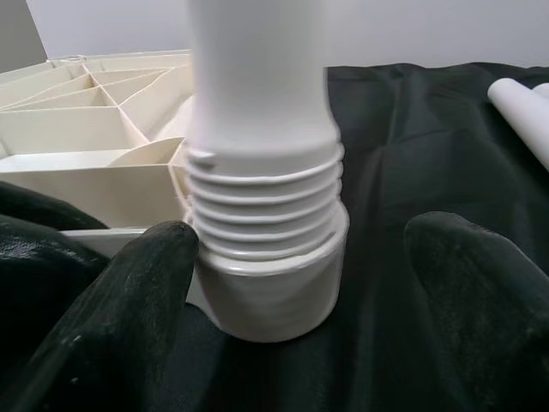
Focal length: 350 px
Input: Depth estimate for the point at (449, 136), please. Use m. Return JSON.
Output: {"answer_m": 0.265}
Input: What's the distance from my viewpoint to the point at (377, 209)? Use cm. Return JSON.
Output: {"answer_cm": 19.1}
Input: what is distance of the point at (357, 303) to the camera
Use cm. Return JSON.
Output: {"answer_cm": 13.2}
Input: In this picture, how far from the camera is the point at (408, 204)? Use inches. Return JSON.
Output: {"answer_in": 7.6}
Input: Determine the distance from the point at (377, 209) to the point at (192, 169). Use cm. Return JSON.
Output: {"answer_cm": 12.9}
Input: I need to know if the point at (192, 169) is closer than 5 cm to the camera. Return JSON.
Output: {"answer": false}
